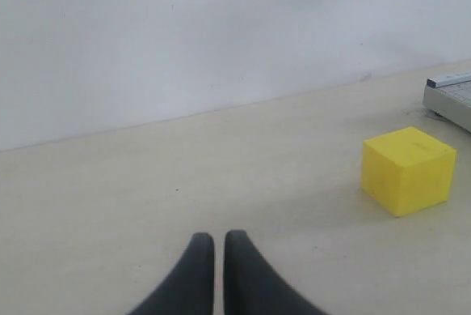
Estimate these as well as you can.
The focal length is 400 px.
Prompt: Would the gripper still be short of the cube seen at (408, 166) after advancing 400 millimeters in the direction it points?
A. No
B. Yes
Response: A.

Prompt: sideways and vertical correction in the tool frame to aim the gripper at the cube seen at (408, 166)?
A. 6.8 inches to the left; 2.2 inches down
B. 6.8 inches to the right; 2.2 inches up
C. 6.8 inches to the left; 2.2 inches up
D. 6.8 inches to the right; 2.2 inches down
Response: D.

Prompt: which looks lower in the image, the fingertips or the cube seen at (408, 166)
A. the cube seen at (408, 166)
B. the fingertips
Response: B.

